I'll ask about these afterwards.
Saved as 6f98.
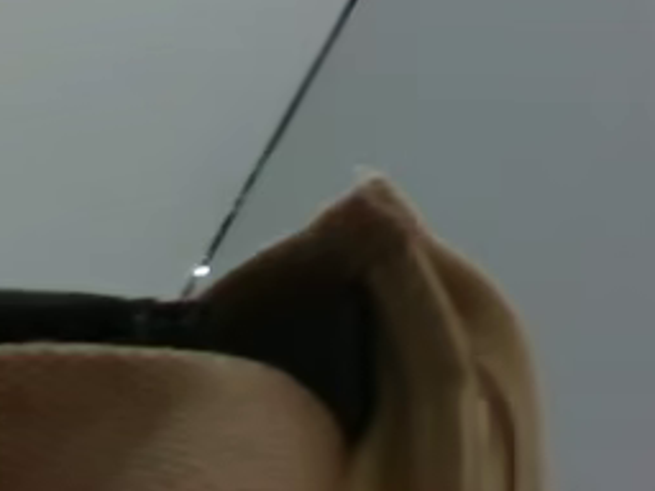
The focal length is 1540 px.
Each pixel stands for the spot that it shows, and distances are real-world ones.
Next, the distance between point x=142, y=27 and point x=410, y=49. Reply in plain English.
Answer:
From point x=142, y=27 to point x=410, y=49 it is 6.9 in.
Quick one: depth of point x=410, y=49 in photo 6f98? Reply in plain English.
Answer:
The distance from the camera to point x=410, y=49 in photo 6f98 is 39.7 in.
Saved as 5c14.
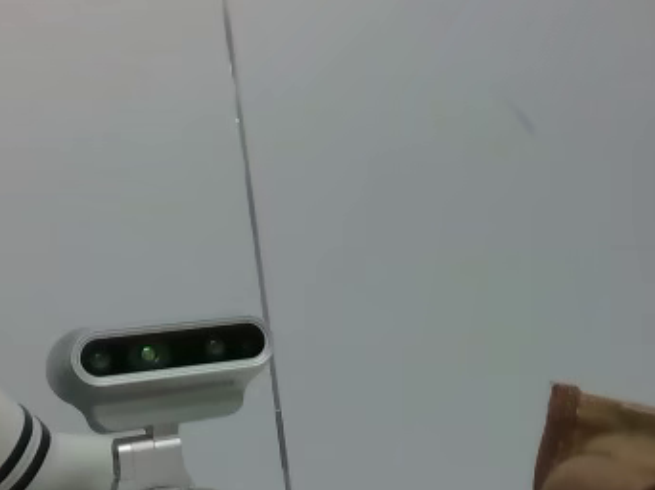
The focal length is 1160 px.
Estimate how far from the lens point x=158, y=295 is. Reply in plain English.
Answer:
Point x=158, y=295 is at a depth of 35.2 in.
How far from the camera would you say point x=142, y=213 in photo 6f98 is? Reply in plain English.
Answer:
The distance between the lens and point x=142, y=213 in photo 6f98 is 38.0 in.
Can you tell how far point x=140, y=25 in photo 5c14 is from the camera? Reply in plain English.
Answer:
Seen from the camera, point x=140, y=25 in photo 5c14 lies at a depth of 36.0 in.
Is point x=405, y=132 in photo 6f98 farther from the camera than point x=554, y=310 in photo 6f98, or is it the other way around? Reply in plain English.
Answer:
For point x=405, y=132 in photo 6f98 versus point x=554, y=310 in photo 6f98, the deeper object is point x=405, y=132 in photo 6f98.
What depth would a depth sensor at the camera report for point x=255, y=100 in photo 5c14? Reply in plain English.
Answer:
Point x=255, y=100 in photo 5c14 is at a depth of 36.5 in.
